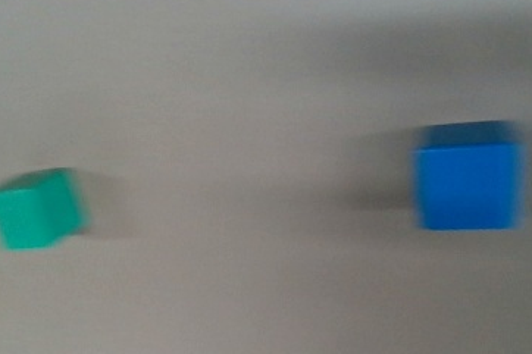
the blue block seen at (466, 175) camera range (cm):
30.7
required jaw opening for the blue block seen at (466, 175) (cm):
5.6
